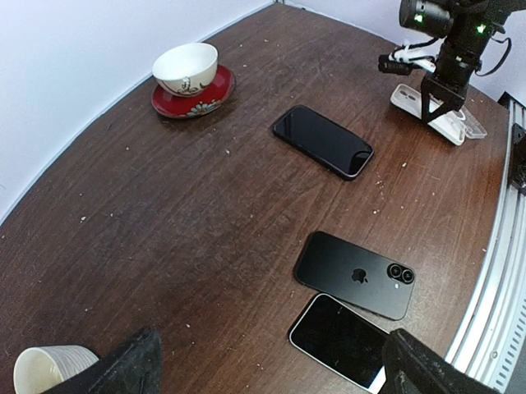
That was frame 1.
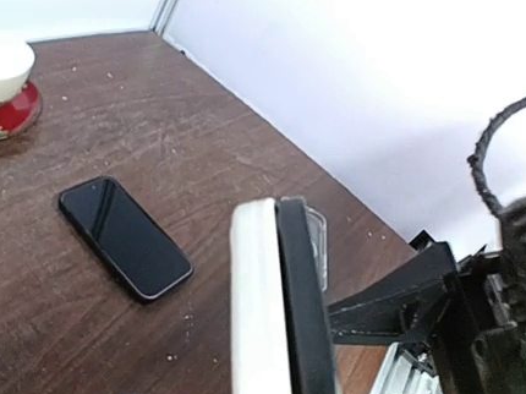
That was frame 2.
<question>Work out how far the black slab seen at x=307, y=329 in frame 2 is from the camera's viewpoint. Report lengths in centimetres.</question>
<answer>approx. 8.6 centimetres</answer>
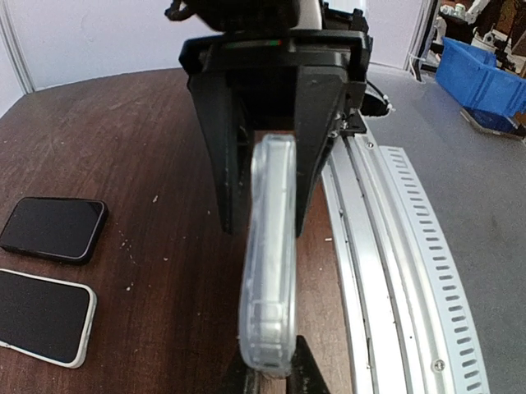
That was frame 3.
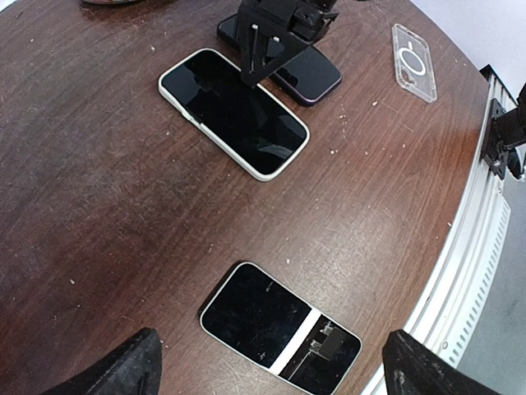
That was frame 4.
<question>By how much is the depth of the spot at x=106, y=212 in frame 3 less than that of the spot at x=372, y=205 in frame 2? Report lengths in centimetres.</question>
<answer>51.7 centimetres</answer>
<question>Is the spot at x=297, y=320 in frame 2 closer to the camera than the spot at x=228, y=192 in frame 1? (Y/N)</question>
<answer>Y</answer>
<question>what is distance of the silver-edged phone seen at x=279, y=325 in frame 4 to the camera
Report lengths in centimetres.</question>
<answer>approx. 22.5 centimetres</answer>
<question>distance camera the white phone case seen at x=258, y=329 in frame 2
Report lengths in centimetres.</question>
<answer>approx. 8.7 centimetres</answer>
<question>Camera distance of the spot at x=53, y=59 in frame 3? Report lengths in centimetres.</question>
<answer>approx. 50.1 centimetres</answer>
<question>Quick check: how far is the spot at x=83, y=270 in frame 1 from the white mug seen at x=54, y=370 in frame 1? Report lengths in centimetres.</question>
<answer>approx. 16.1 centimetres</answer>
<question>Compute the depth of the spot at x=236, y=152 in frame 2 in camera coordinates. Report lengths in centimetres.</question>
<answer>approx. 62.5 centimetres</answer>
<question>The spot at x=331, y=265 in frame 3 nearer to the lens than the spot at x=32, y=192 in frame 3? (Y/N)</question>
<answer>Y</answer>
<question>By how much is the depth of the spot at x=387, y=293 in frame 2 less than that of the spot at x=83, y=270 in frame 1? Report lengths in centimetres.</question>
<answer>15.7 centimetres</answer>
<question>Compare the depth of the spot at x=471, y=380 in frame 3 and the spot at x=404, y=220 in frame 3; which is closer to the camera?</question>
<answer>the spot at x=471, y=380 in frame 3</answer>
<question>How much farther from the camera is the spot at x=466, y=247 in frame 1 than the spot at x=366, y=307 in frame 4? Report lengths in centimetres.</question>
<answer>7.4 centimetres</answer>
